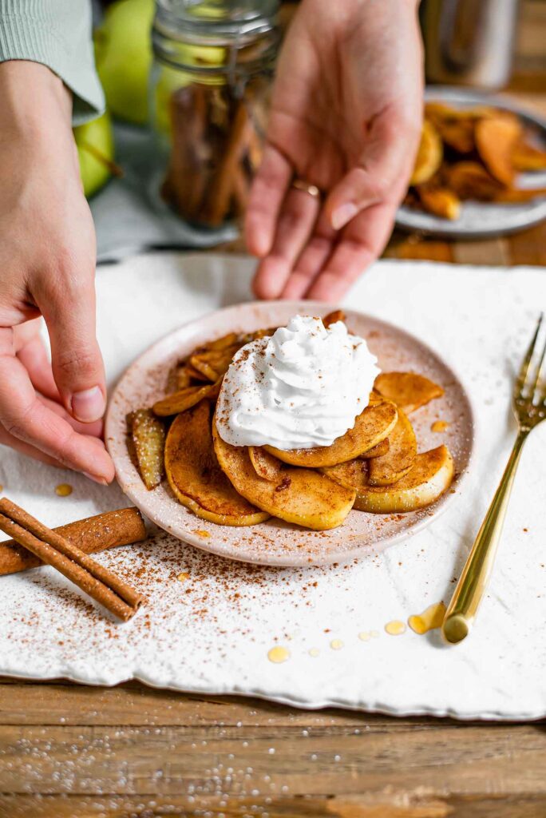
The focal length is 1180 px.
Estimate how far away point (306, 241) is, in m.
0.73
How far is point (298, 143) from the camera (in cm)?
73.9
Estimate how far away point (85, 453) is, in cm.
55.9
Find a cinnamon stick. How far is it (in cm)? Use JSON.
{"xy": [229, 166], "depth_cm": 72.5}
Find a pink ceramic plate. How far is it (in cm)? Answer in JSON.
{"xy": [278, 532], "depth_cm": 54.2}
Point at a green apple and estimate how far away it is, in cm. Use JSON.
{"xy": [95, 153], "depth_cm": 75.2}
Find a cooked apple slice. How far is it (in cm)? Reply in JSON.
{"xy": [286, 489], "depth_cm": 54.6}
